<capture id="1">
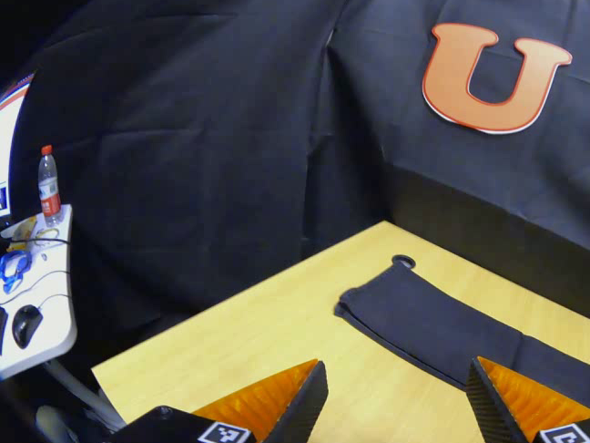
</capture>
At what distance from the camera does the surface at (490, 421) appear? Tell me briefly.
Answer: About 2.7in.
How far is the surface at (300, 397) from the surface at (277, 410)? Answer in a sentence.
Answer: That's roughly 0.6in.
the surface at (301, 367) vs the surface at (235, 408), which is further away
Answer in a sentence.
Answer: The surface at (301, 367) is farther.
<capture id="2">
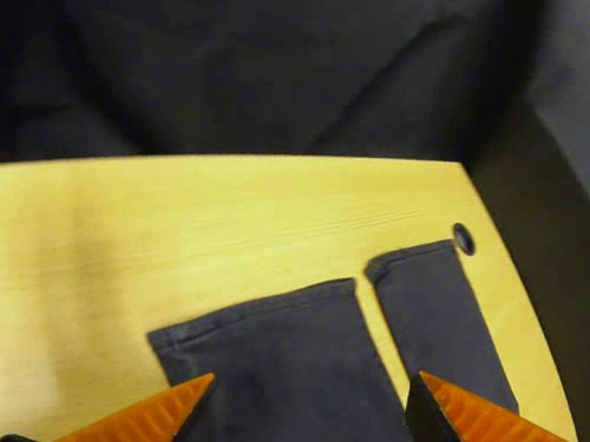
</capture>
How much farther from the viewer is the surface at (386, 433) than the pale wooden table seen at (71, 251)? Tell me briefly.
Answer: Looks like 2.0in.
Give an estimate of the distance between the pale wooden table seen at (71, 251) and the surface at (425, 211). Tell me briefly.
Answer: ~15.7in
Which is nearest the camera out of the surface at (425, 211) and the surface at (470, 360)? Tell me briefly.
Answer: The surface at (470, 360), I think.
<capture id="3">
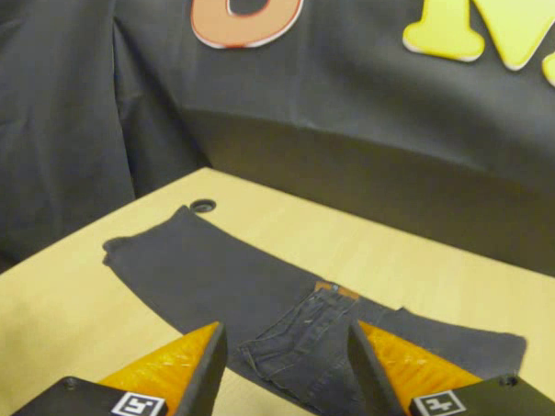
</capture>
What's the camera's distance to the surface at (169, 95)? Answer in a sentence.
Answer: It's roughly 25.4in from the lens.
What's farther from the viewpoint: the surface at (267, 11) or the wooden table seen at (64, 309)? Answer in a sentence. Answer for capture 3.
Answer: The surface at (267, 11) is deeper.
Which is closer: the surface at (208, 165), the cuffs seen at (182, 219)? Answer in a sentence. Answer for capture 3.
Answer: The cuffs seen at (182, 219) are closest.
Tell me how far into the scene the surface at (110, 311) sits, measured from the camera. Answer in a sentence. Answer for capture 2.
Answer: The depth is 8.3in.
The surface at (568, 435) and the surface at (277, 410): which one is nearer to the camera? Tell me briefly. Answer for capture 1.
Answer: The surface at (568, 435), it seems.
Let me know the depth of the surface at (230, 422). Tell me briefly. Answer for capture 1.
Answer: Estimated at 3.3in.
